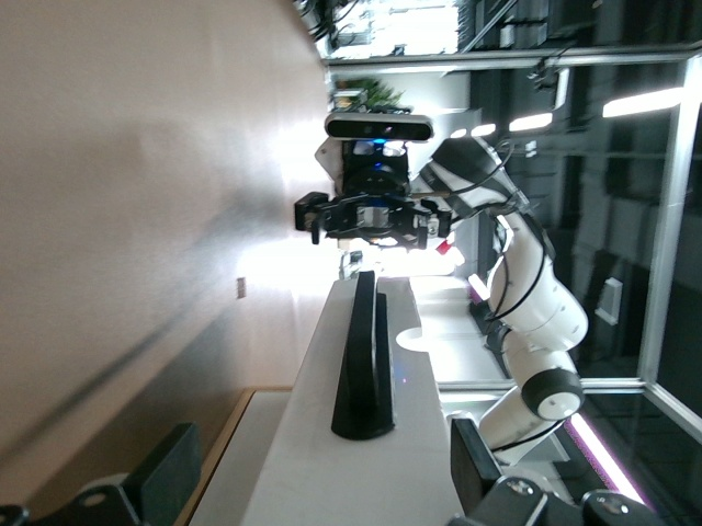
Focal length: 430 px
(1) How far does the TCP still need to travel forward to reach the level of the handle, in cm?
Solution: about 7.8 centimeters
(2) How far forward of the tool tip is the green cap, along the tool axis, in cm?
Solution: This image doesn't seem to have a green cap in it.
